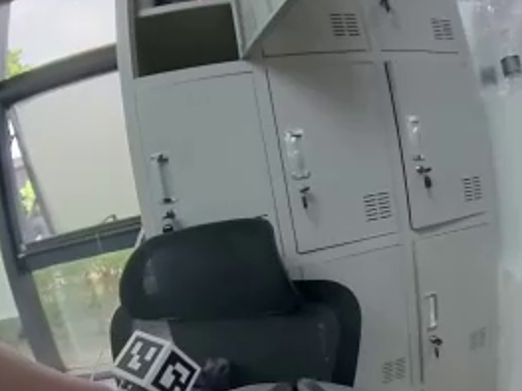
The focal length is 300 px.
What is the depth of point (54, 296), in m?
1.291
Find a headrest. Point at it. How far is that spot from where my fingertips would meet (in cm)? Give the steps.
Where the fingertips would meet: pixel (267, 377), depth ≈ 10.7 cm
Headrest: pixel (215, 270), depth ≈ 51.7 cm
Ahead = object depth − fingertip depth = 51.7 − 10.7 = 41.0 cm
Right of the fingertips ≈ -11.8 cm
Down from the fingertips ≈ 0.8 cm
Distance = √(ahead² + right² + down²) = √(41.0² + (-11.8)² + 0.8²) = 42.7 cm
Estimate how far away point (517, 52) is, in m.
0.707
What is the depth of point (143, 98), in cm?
57.6
